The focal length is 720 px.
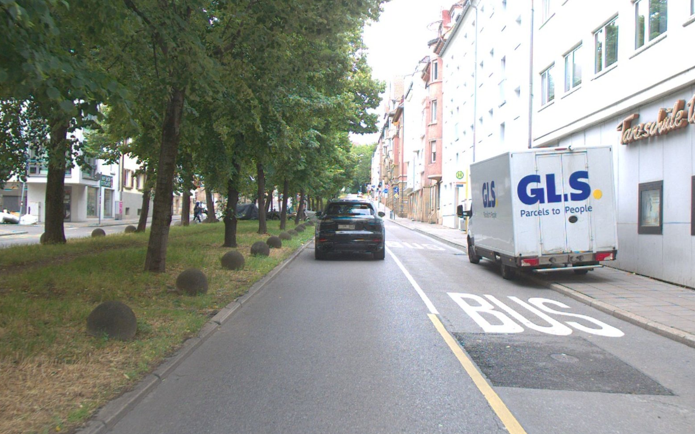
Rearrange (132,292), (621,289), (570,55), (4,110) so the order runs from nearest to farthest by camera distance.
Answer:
1. (4,110)
2. (132,292)
3. (621,289)
4. (570,55)

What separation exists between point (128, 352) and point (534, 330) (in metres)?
5.30

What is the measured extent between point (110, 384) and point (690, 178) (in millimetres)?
12007

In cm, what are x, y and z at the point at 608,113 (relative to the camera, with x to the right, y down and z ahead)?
(660, -248, 1785)

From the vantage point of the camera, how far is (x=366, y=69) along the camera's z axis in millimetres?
35373

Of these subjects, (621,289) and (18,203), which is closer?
(621,289)

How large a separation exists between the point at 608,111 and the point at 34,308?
14.3 metres

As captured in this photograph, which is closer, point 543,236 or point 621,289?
point 621,289

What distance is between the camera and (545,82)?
24.9m

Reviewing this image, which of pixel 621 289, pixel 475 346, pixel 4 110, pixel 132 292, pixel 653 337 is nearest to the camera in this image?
pixel 4 110

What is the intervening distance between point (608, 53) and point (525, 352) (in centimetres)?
1307

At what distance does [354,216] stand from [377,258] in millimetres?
1480

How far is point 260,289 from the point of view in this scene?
12.8 meters

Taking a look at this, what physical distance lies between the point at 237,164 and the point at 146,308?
34.4 feet

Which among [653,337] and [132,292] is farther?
[132,292]

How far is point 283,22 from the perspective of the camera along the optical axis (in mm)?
10773

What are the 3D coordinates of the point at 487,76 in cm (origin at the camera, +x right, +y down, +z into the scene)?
(728, -697, 3703)

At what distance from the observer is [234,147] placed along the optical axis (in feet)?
65.5

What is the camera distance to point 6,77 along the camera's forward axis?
14.8 ft

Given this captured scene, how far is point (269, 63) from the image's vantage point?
12.7 metres

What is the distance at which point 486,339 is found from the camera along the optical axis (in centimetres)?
865

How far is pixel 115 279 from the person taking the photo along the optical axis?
11.1 meters

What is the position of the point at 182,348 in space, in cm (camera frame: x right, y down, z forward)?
(-167, 126, 733)
